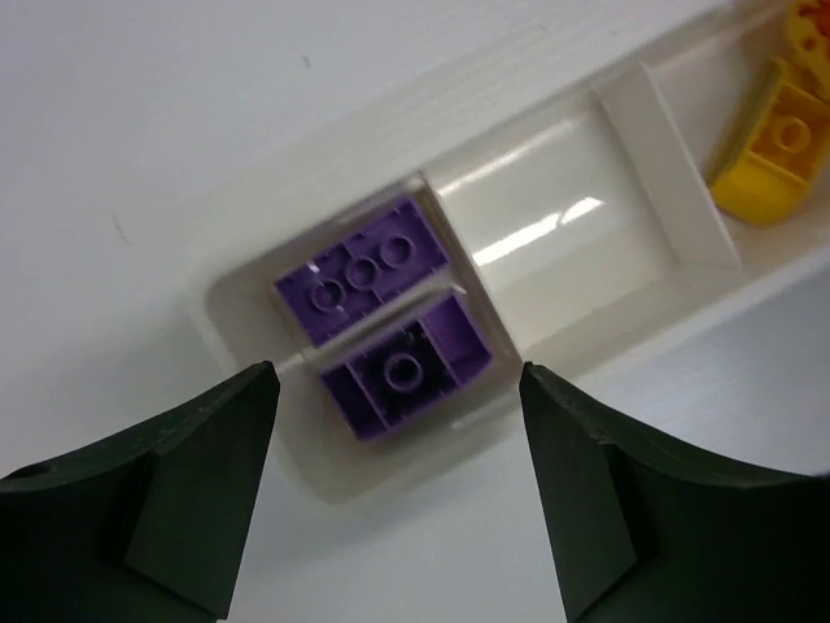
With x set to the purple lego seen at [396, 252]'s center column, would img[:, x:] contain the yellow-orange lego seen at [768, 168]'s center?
yes
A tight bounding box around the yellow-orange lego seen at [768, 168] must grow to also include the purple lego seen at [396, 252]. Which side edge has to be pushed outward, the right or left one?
left
